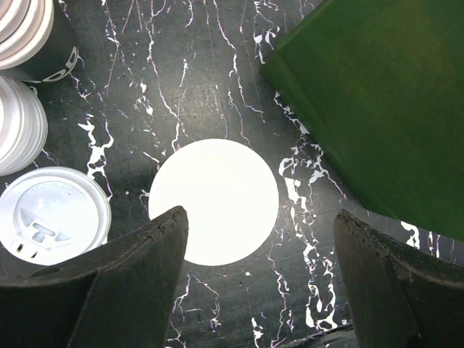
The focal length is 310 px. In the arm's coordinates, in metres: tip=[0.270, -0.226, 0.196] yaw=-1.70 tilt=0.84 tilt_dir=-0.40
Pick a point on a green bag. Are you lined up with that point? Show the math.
Green bag: at (427, 85)
Going straight down, the gripper lands at: (230, 194)
Gap right in the image ≈ 0.080 m
Gap up in the image ≈ 0.062 m
Image right, in the arm's axes = (cos(yaw), sin(yaw)) = (cos(-1.70), sin(-1.70)) = (-0.129, -0.992)
Image up, in the arm's axes = (-sin(yaw), cos(yaw)) = (0.992, -0.129)
Move = gap right × image right + gap up × image up = 0.080 × (-0.129, -0.992) + 0.062 × (0.992, -0.129) = (0.051, -0.087) m
Goal = tip + move = (0.270, -0.226) + (0.051, -0.087) = (0.321, -0.313) m
Length of the move = √(0.051² + (-0.087)²) = 0.101 m
Lined up (within 0.02 m)? 0.101 ≥ 0.02, so no
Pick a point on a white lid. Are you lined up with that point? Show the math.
White lid: at (54, 208)
Going straight down, the gripper lands at: (230, 194)
Gap right in the image ≈ -0.140 m
Gap up in the image ≈ -0.019 m
Image right, in the arm's axes = (cos(yaw), sin(yaw)) = (cos(-1.70), sin(-1.70)) = (-0.129, -0.992)
Image up, in the arm's axes = (-sin(yaw), cos(yaw)) = (0.992, -0.129)
Move = gap right × image right + gap up × image up = -0.140 × (-0.129, -0.992) + (-0.019) × (0.992, -0.129) = (-0.001, 0.141) m
Goal = tip + move = (0.270, -0.226) + (-0.001, 0.141) = (0.269, -0.085) m
Length of the move = √((-0.001)² + 0.141²) = 0.141 m
Lined up (within 0.02 m)? 0.141 ≥ 0.02, so no
